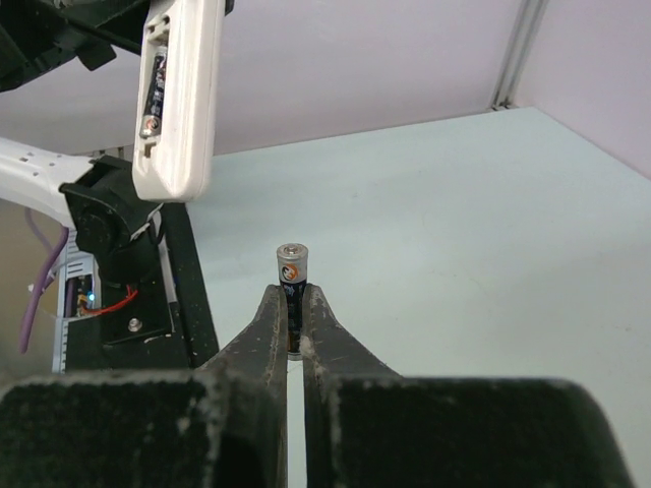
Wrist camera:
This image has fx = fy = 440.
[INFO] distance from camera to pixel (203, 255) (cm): 54.5
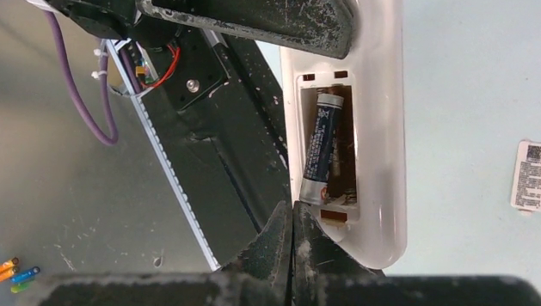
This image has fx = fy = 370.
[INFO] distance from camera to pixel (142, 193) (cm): 43.6
